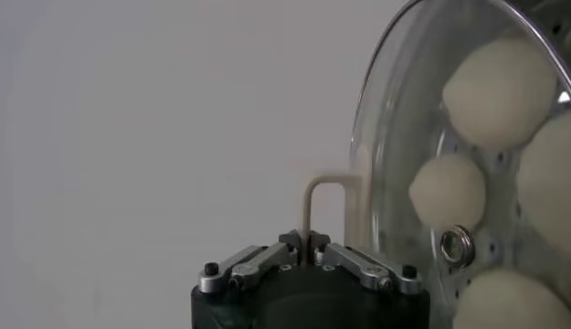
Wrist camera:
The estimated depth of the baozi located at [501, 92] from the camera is 7.5 inches.
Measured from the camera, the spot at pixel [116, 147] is 18.8 inches away.
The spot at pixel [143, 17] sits 18.7 inches from the camera.
